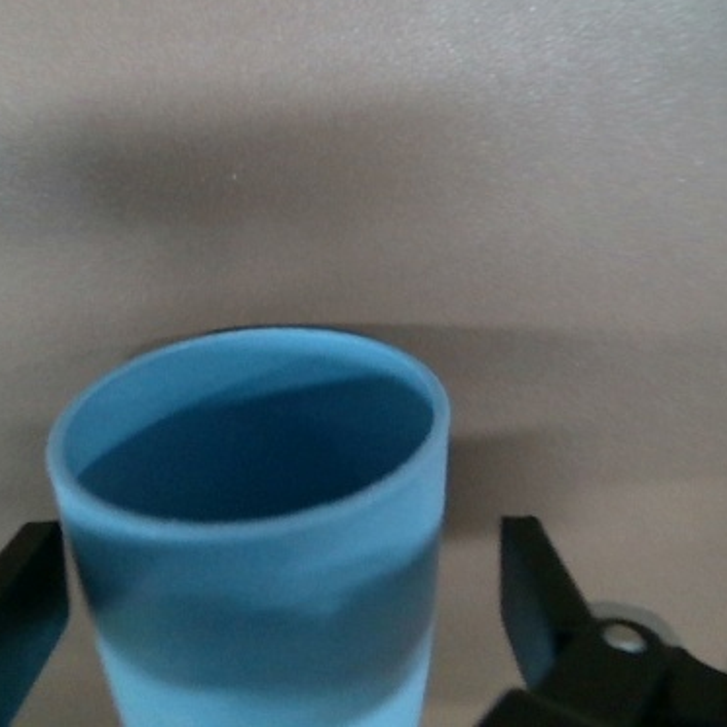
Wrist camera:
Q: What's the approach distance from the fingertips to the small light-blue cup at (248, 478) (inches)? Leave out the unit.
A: 0.7
